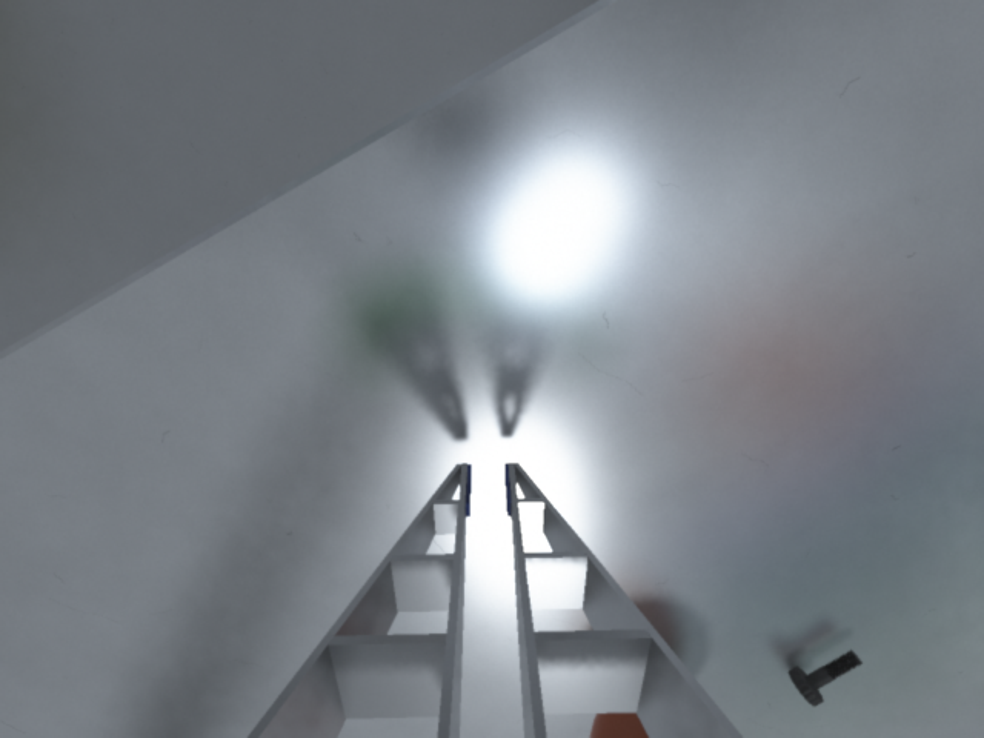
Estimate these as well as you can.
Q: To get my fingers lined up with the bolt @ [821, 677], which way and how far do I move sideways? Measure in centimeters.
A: right by 14.2 centimeters
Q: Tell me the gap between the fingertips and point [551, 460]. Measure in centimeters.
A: approximately 2.4 centimeters
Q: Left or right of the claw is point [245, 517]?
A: left
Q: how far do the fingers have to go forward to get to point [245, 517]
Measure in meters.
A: approximately 0.007 meters
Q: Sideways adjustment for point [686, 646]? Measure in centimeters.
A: right by 8.5 centimeters
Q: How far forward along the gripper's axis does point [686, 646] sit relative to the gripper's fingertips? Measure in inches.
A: approximately 0.4 inches
